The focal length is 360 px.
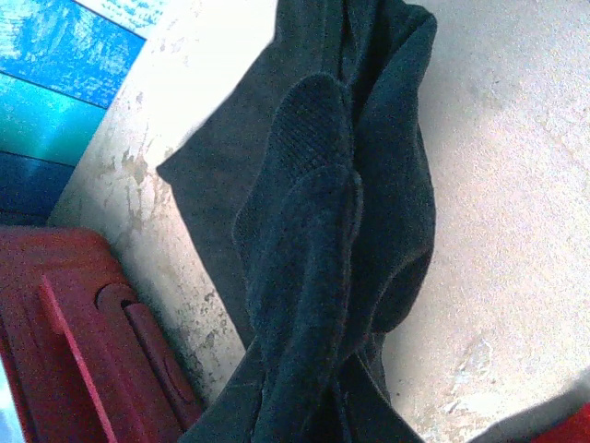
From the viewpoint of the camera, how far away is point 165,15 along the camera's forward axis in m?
0.349

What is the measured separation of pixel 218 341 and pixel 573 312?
24.1 cm

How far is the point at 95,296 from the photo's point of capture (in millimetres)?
289

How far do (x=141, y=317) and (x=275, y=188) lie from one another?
27.1cm

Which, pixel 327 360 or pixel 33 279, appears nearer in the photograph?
pixel 327 360

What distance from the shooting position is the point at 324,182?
2.89 inches

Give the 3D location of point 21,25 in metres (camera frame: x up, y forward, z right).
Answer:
(0.171, 0.316, -0.242)

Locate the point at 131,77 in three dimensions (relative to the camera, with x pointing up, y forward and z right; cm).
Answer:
(14.9, 37.7, -17.2)

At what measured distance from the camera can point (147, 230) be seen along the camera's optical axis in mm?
354

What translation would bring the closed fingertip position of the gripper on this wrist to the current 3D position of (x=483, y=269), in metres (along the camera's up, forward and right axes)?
(0.006, 0.097, 0.100)

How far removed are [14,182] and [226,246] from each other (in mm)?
323

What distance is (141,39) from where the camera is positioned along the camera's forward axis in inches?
14.79

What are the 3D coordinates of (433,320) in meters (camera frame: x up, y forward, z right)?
(-0.058, 0.206, 0.079)

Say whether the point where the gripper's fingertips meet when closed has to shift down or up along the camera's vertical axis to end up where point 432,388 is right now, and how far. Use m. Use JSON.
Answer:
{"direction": "down", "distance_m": 0.064}

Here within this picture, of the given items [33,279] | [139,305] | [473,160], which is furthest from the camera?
[139,305]

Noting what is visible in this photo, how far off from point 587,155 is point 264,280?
0.580 ft

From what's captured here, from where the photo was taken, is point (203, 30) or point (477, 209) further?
point (203, 30)

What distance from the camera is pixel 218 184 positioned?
293 millimetres

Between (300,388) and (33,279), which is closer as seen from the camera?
(300,388)

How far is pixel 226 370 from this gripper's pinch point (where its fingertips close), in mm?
223

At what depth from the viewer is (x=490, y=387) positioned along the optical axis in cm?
18.9

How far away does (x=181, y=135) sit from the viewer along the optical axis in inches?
13.01

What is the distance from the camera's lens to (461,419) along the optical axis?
0.197 meters

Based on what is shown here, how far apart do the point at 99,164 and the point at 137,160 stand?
0.073 metres

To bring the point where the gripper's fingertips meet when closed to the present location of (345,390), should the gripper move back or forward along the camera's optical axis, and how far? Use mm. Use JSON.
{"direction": "back", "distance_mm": 35}

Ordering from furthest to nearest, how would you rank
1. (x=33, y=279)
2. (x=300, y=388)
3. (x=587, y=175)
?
(x=33, y=279), (x=587, y=175), (x=300, y=388)

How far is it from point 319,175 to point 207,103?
0.877ft
